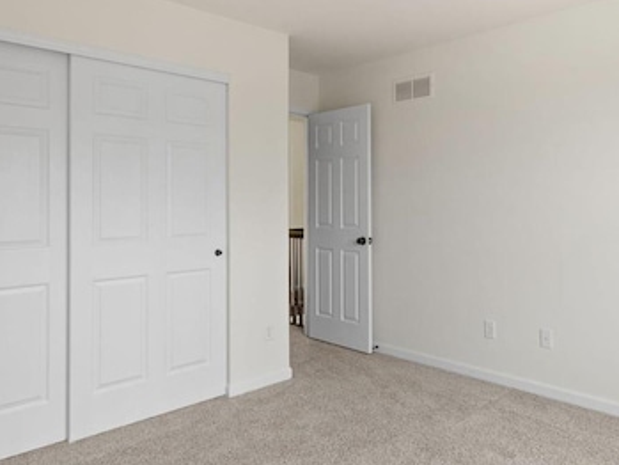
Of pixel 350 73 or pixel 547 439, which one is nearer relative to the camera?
pixel 547 439

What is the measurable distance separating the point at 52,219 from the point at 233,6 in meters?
1.61

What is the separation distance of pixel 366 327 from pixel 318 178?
4.49ft

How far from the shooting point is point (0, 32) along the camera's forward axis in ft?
8.94

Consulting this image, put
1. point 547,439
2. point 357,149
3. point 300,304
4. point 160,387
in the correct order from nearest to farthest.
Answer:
point 547,439 < point 160,387 < point 357,149 < point 300,304

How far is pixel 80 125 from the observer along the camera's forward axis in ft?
9.93

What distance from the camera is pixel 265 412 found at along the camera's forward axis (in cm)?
335

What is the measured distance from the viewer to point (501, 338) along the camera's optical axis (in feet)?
12.1

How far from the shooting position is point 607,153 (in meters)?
3.04

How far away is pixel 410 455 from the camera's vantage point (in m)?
2.70

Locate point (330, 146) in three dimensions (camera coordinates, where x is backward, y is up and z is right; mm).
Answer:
(-4702, 757, 202)

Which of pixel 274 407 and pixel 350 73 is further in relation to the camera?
pixel 350 73

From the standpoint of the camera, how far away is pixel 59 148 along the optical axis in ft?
9.77

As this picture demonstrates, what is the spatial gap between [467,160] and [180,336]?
227cm

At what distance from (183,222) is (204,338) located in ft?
2.47

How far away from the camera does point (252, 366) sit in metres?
3.78

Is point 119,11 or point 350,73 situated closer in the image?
point 119,11

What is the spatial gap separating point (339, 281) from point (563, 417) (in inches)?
85.5

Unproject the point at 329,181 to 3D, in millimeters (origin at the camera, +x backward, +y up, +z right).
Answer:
(-4736, 449, 188)

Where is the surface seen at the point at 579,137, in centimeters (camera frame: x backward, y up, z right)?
(-317, 59, 168)

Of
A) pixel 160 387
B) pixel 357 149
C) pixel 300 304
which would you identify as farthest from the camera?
pixel 300 304

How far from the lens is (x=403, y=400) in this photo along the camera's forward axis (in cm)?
345

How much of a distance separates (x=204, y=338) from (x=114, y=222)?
3.07 ft
